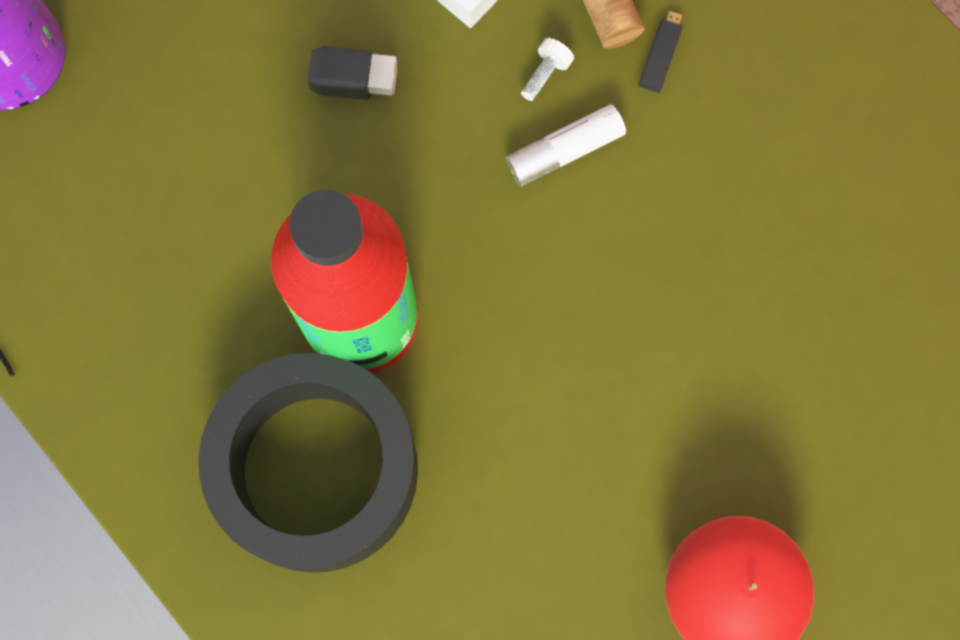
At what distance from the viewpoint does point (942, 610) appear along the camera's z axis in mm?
757

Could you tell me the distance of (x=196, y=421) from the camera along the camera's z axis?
0.78 meters

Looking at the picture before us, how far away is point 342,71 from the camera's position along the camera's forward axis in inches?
31.61

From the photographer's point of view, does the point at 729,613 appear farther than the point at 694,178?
No

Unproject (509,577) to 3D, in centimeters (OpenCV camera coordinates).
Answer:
(1.5, 13.3, 76.2)

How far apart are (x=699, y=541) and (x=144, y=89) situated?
0.39m

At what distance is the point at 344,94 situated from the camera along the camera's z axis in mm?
812

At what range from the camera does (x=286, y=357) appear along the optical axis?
0.74 meters

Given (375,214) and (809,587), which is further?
(809,587)

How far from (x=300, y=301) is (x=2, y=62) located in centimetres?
23.3

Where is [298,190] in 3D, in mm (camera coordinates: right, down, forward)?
(-100, -71, 809)

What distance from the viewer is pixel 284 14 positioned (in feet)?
2.73

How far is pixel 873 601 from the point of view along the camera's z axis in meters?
0.76

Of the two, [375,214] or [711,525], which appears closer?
[375,214]

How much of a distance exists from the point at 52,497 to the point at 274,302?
829 millimetres

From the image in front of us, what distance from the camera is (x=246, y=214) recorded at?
2.646 feet

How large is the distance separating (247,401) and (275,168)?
14.6cm
